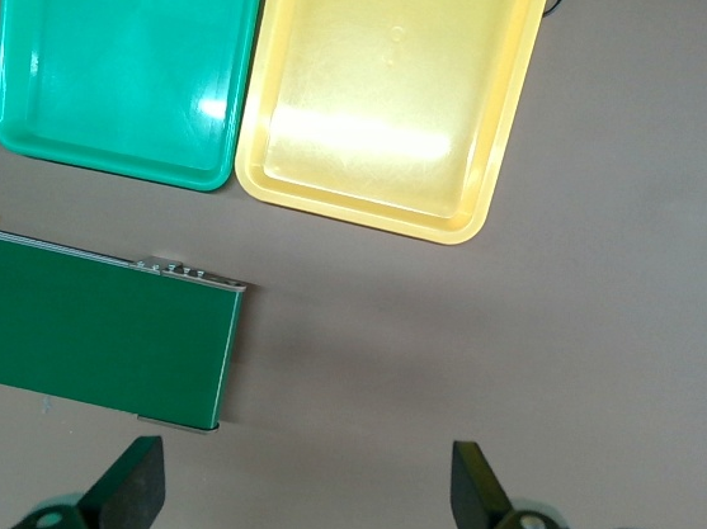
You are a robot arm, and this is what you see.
the surface at (x=472, y=372) depth estimate (cm) = 56.1
the surface at (x=382, y=39) to the surface at (x=472, y=372) dist (cm) = 37.5
viewer distance to the surface at (x=564, y=305) (cm) = 55.0
the surface at (x=293, y=93) z distance from camera (cm) = 51.8
sensor-to-surface at (x=451, y=78) distance (cm) = 51.6
distance from camera to the surface at (x=382, y=39) (cm) = 51.1
